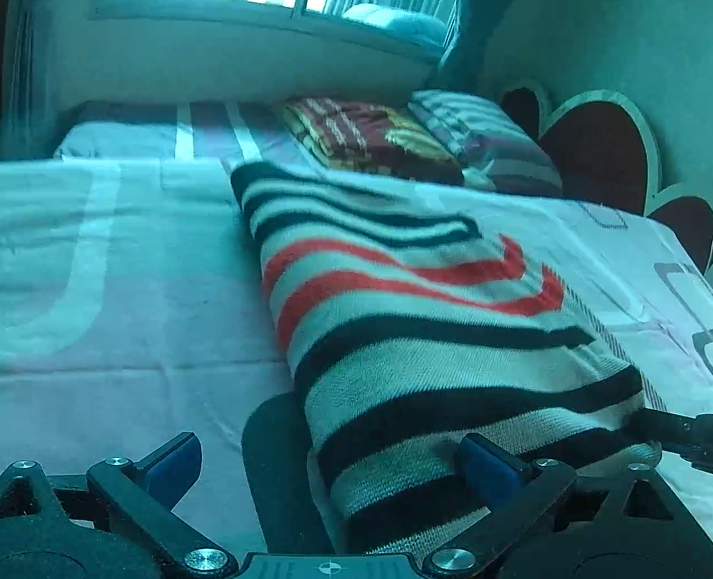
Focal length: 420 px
### Report the depth value at the folded blanket near (370, 133). A rough figure will do.
Approximately 133 centimeters

### Report the depth value at the point at (65, 147). A rough figure will do.
Approximately 97 centimeters

### Report the depth value at the point at (207, 40). A rough figure will do.
Approximately 147 centimeters

### Report the depth value at the point at (176, 93). A rough figure will do.
Approximately 154 centimeters

### Report the depth value at the point at (270, 264). A rough figure will do.
Approximately 24 centimeters

### Report the depth value at the point at (64, 285). A rough figure will do.
Approximately 22 centimeters

